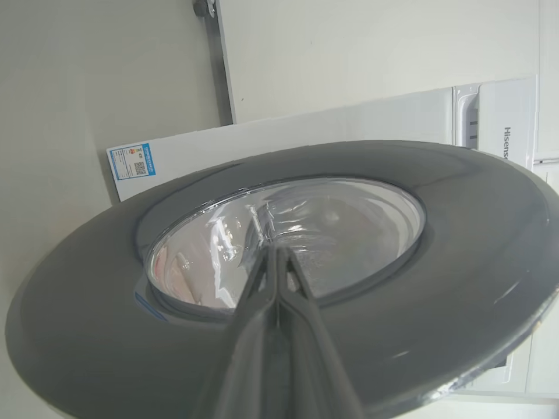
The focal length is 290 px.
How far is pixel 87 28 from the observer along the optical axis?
2.101ft

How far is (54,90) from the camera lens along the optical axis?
0.54 meters

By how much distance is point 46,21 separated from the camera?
0.54 m

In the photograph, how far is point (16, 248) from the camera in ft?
1.42

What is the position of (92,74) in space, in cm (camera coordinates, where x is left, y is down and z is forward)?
(42.4, -30.8, 64.2)

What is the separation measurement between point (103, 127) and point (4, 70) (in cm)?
21.1

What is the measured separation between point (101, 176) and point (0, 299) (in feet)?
1.01

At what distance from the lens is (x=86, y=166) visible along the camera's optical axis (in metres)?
0.59

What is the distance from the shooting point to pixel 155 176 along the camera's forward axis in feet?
1.91

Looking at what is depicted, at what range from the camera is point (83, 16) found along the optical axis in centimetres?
63.2

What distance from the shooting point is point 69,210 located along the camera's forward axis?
0.54 meters

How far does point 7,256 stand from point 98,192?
22.5cm

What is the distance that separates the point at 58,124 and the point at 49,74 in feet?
0.31

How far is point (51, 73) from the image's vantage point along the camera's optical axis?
1.759ft

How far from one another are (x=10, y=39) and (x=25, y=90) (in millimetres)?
85

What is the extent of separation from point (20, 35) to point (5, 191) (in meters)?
0.28

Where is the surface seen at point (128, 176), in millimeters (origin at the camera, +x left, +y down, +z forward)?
(319, -70, 603)

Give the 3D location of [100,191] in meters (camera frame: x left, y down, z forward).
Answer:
(0.391, -0.041, 0.616)
